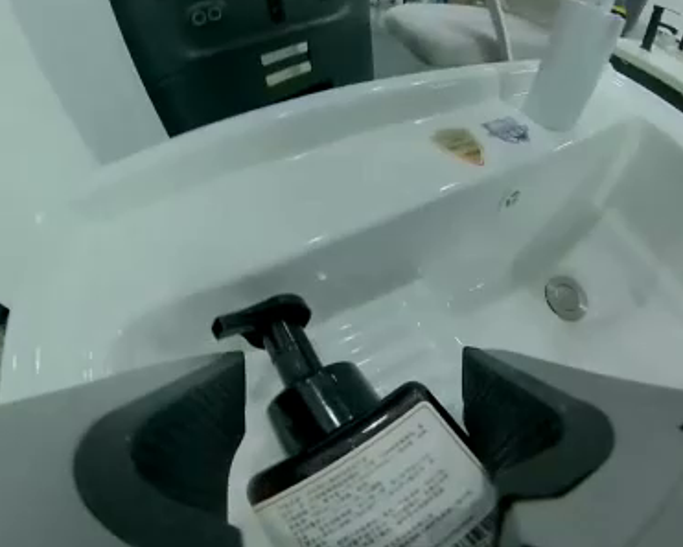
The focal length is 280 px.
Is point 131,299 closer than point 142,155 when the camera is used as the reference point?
Yes

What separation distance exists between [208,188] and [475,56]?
64.1 cm

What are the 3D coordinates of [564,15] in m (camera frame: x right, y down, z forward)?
(0.171, -0.186, 0.116)

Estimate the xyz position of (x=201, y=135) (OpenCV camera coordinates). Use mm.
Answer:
(-96, -89, 162)

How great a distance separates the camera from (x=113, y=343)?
0.403 ft

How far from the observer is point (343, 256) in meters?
0.160

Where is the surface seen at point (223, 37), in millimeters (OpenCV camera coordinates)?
(-192, -356, 319)

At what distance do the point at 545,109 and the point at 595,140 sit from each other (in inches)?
3.18

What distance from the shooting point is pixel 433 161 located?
17.4 centimetres

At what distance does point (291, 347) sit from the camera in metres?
0.129

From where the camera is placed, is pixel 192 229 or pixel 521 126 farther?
pixel 521 126

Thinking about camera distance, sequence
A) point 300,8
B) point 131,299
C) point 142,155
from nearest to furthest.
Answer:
1. point 131,299
2. point 142,155
3. point 300,8

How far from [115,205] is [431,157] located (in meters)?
0.221

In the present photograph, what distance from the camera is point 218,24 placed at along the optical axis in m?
0.299

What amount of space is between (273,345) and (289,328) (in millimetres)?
11

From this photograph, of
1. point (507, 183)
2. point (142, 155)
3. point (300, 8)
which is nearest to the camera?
point (142, 155)

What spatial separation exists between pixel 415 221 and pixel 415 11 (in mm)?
786

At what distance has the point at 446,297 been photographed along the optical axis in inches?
9.87

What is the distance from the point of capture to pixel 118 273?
139 mm

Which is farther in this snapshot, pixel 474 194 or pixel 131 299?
pixel 474 194

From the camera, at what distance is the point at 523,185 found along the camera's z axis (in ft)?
0.634

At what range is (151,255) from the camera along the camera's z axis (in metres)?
0.145

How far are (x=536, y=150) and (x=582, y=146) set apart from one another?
3.04 inches
